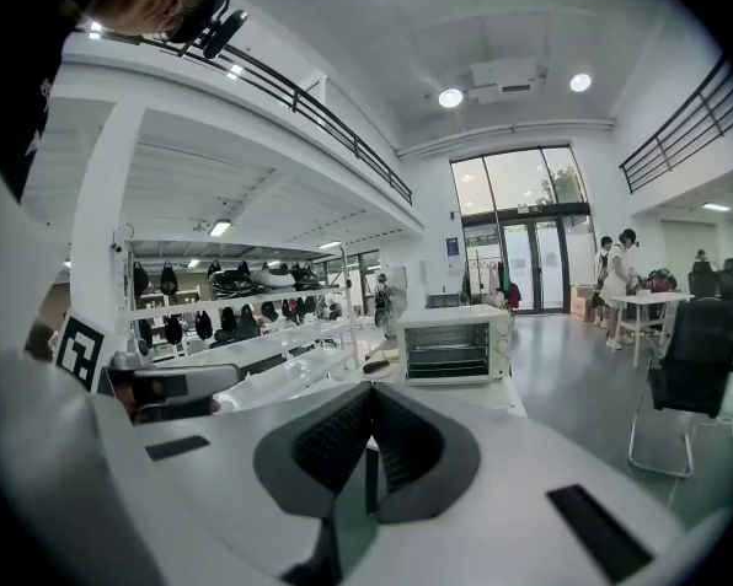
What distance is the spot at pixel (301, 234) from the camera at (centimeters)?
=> From the viewpoint of this photo, the spot at pixel (301, 234) is 438 centimeters away.
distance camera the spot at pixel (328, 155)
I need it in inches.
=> From where the picture was taken, the spot at pixel (328, 155) is about 73 inches away.
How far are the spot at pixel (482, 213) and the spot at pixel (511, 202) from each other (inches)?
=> The distance of the spot at pixel (482, 213) from the spot at pixel (511, 202) is about 32 inches.
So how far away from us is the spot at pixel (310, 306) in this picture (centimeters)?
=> In camera coordinates, the spot at pixel (310, 306) has a depth of 249 centimeters.
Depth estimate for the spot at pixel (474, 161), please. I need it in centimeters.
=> Relative to the camera, the spot at pixel (474, 161) sits at a depth of 406 centimeters.
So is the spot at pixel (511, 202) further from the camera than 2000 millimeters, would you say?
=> Yes.
